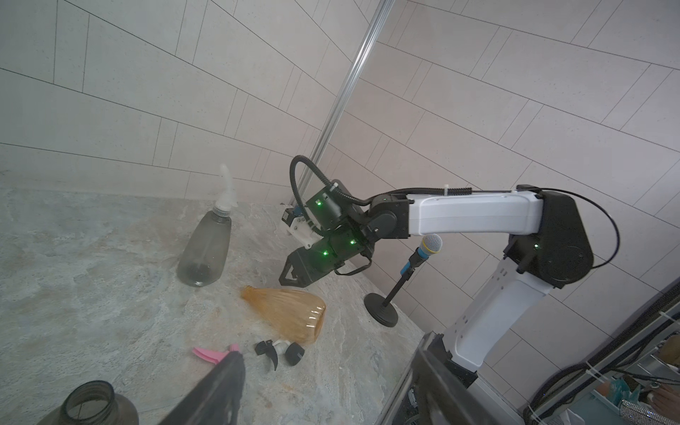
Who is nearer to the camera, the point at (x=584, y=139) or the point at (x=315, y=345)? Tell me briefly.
The closer one is the point at (x=315, y=345).
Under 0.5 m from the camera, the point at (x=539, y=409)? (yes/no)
No
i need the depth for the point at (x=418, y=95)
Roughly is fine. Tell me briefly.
That's 0.76 m.
